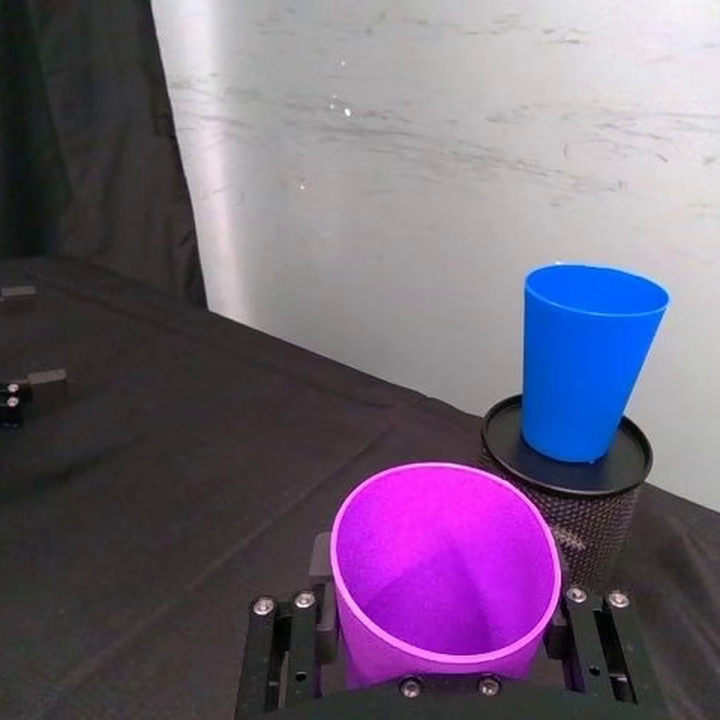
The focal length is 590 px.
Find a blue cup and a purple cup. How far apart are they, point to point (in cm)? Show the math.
Blue cup: at (591, 318), depth ≈ 23.9 cm
Purple cup: at (444, 558), depth ≈ 16.3 cm
Difference in the image plane ≈ 9.8 cm
Depth difference = 23.9 - 16.3 = 7.6 cm
Straight-line distance = √(difference in the image plane² + depth difference²) = √(9.8² + 7.6²) = 12.4 cm
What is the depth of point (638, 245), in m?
0.643
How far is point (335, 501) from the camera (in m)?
0.394
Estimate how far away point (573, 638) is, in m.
0.130
